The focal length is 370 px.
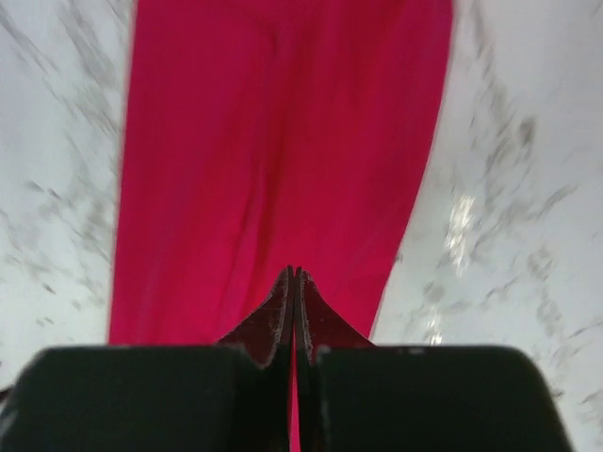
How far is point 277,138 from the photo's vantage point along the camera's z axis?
0.22 m

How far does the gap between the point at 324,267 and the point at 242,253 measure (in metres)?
0.06

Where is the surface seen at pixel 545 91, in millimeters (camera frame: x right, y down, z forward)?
(129, -71, 190)

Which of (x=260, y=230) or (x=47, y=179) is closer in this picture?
(x=260, y=230)

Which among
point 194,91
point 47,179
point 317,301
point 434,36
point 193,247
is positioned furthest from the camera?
point 47,179

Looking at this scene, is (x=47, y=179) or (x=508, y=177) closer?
(x=508, y=177)

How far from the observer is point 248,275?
254mm

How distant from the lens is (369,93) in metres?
0.20

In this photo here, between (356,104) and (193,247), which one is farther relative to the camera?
(193,247)

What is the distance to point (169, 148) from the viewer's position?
0.25m

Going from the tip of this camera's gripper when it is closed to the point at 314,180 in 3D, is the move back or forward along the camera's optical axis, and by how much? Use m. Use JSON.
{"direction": "forward", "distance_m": 0.074}

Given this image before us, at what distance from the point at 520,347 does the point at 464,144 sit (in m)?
0.13

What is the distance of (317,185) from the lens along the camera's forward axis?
0.732ft

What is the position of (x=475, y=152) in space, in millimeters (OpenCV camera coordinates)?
(99, -42, 207)

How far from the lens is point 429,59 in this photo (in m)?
0.19

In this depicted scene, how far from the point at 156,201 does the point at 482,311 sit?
231 millimetres

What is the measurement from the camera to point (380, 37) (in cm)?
19.1

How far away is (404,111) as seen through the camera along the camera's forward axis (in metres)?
0.20

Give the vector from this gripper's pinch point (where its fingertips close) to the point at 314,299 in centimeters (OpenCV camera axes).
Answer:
(0.6, 0.1, -3.9)

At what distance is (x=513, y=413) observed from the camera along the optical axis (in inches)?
1.19

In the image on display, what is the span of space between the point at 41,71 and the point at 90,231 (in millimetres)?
124

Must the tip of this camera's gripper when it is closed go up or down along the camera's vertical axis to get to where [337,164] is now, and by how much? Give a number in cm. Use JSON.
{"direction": "up", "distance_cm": 5.7}

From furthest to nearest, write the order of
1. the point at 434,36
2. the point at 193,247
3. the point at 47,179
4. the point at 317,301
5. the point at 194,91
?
the point at 47,179 > the point at 193,247 > the point at 194,91 > the point at 434,36 > the point at 317,301

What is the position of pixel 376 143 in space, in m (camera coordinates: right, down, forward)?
(0.043, -0.047, 0.206)

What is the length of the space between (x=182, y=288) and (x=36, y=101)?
0.18 metres

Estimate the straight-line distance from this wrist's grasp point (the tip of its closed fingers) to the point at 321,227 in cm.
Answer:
8.3

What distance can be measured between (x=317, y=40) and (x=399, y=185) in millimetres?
93
